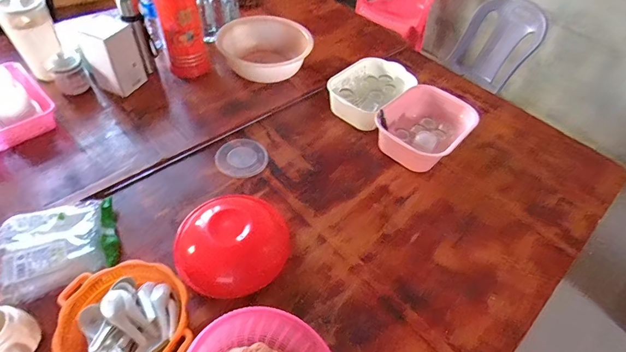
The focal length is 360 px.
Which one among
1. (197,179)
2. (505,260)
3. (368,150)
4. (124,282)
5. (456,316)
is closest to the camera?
(124,282)

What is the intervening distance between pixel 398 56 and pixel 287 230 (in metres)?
0.90

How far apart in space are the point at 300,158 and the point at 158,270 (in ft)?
1.54

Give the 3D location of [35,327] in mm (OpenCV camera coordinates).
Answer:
(-511, 279, 656)

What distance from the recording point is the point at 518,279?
86.0 centimetres

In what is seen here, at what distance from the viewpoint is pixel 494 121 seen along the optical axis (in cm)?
115.1

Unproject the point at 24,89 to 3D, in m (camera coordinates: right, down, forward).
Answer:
(-0.824, -0.248, 1.018)

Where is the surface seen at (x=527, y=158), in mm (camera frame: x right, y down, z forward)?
(688, -57, 1140)

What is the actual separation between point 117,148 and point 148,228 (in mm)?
283

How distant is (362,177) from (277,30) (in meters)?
0.67

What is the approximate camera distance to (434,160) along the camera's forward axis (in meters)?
1.01

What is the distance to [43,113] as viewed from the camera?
984 mm

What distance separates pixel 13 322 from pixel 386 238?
30.05 inches

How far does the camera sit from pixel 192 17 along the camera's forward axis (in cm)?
109.0

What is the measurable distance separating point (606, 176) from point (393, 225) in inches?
29.47

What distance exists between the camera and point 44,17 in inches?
40.29

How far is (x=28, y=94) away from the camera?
100.1 centimetres

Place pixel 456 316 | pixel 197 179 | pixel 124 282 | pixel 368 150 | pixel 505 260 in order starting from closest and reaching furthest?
pixel 124 282 < pixel 456 316 < pixel 505 260 < pixel 197 179 < pixel 368 150

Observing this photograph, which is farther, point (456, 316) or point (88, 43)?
point (88, 43)

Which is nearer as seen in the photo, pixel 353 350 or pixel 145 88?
pixel 353 350

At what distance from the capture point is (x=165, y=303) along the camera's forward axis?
0.69 m

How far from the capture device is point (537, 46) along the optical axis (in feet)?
5.59

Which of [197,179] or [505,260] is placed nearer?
[505,260]
